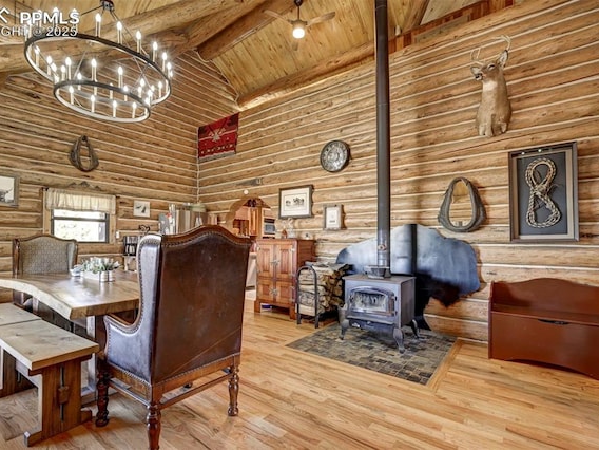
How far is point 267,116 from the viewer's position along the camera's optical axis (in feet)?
20.2

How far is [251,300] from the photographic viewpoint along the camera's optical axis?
20.2 ft

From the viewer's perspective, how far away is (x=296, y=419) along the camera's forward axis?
2.12m

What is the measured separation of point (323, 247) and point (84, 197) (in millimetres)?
4474

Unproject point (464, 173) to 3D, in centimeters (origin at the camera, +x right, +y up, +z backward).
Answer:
(215, 67, -408)

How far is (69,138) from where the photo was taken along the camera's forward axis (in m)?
5.28

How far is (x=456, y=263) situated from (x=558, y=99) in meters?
2.16

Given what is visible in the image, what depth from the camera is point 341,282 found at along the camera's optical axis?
4761 mm

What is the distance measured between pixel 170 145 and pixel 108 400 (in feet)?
19.5

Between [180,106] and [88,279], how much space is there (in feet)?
17.8

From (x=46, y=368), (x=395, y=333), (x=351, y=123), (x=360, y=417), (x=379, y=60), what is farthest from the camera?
(x=351, y=123)

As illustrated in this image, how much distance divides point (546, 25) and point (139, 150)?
271 inches

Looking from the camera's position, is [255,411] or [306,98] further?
[306,98]

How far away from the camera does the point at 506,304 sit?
3.70 meters

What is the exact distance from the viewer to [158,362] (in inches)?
64.0

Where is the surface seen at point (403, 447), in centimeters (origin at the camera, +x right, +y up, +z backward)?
(63, -135, -187)

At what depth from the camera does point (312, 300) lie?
14.7ft

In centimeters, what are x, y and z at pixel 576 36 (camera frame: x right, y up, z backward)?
(306, 209, -352)

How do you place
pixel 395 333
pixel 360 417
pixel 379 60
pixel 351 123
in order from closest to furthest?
1. pixel 360 417
2. pixel 395 333
3. pixel 379 60
4. pixel 351 123

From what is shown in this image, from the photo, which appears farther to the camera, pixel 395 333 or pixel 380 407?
pixel 395 333

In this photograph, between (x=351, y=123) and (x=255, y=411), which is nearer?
(x=255, y=411)

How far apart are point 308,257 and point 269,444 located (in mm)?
3448

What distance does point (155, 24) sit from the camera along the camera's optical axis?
4236 mm
